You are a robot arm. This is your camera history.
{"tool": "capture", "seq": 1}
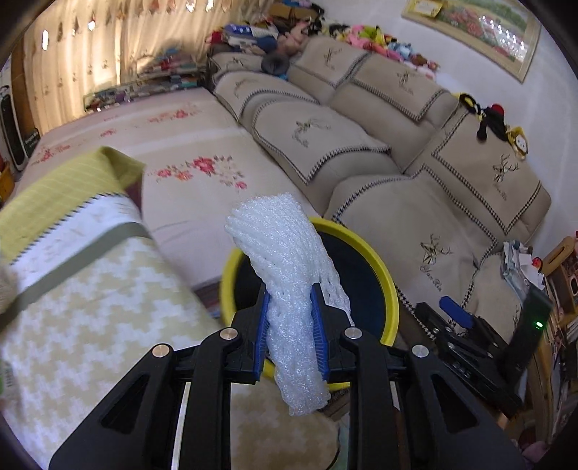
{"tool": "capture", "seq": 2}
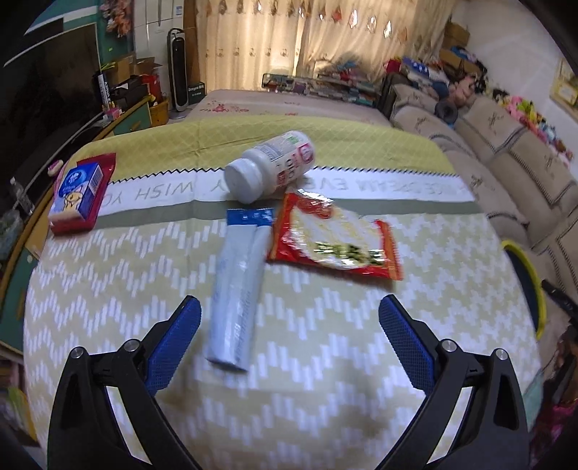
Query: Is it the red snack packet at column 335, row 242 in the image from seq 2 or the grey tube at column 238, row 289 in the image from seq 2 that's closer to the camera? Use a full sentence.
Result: Of the red snack packet at column 335, row 242 in the image from seq 2 and the grey tube at column 238, row 289 in the image from seq 2, the camera is closer to the grey tube.
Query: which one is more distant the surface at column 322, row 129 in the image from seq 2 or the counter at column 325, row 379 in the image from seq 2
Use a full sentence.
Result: In terms of distance to the camera, between the surface at column 322, row 129 in the image from seq 2 and the counter at column 325, row 379 in the image from seq 2 the larger belongs to the surface at column 322, row 129 in the image from seq 2.
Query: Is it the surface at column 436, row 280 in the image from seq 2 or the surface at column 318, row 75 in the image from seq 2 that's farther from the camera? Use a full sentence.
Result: Given the surface at column 436, row 280 in the image from seq 2 and the surface at column 318, row 75 in the image from seq 2, the farther one from the lens is the surface at column 318, row 75 in the image from seq 2.
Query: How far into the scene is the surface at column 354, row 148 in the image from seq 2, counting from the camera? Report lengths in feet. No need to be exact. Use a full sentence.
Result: The distance from the camera to the surface at column 354, row 148 in the image from seq 2 comes out to 1 foot.
